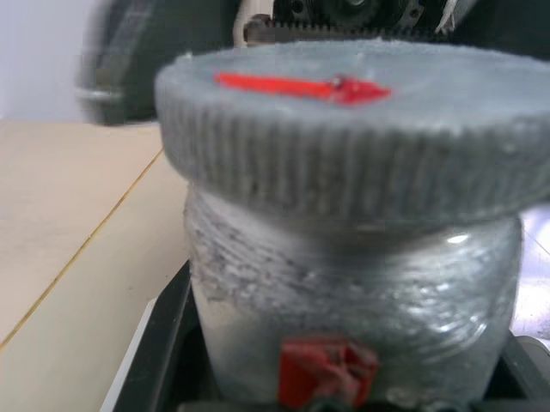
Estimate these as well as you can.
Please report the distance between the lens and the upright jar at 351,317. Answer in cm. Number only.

5.6

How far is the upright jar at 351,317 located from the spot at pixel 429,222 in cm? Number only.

2.0

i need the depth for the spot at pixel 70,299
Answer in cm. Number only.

27.3

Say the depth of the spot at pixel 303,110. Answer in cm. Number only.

5.1

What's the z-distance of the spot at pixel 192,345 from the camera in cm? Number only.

6.3

